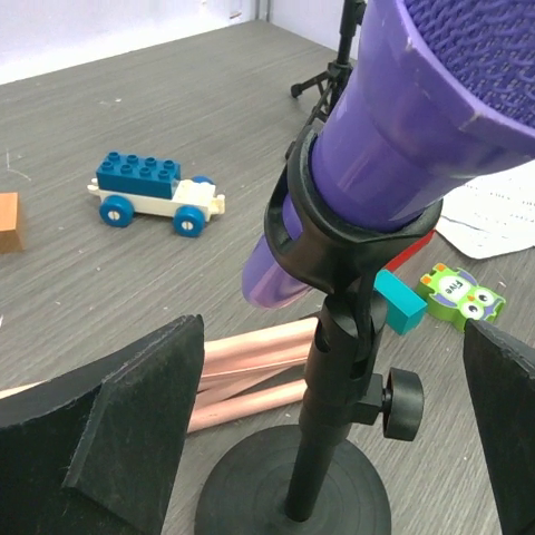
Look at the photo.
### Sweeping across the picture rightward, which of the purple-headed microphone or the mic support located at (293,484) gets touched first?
The mic support

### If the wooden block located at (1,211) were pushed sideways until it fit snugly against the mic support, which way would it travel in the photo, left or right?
Right

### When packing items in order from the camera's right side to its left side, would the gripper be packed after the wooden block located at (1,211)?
No

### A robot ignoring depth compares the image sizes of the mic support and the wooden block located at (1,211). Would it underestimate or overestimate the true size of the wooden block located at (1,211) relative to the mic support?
Underestimate

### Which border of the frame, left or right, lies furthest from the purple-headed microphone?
Left

